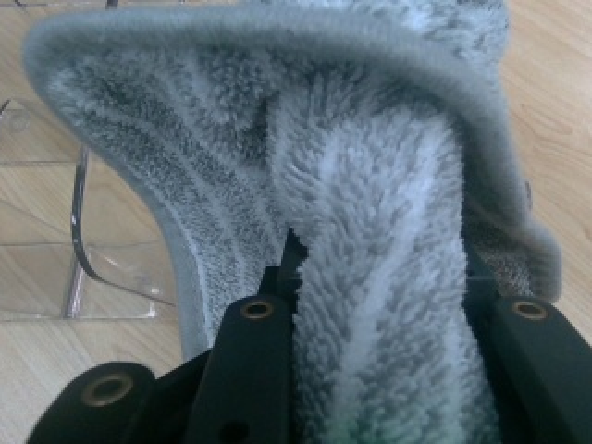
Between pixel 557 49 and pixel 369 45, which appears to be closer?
pixel 369 45

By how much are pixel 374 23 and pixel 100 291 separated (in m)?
0.227

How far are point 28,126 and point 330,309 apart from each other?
298 millimetres

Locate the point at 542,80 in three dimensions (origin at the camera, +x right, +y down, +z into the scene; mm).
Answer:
(169, -97, 259)

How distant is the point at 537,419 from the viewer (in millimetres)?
51

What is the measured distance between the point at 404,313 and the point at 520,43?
28.7cm

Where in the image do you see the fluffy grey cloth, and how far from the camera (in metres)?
[330,185], 0.076 metres

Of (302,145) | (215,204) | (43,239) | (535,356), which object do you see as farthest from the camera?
(43,239)

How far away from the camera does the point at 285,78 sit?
83mm

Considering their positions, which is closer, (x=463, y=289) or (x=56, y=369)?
(x=463, y=289)

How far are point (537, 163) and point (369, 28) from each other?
0.219 metres

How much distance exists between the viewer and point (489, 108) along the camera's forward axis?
2.88 inches

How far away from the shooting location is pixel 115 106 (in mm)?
98

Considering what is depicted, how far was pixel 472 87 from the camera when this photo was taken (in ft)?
0.235

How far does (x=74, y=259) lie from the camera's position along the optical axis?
0.828 ft

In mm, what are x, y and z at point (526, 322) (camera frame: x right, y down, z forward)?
(40, 18, 66)

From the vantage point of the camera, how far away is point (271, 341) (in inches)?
2.62

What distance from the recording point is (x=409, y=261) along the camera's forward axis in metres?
0.069
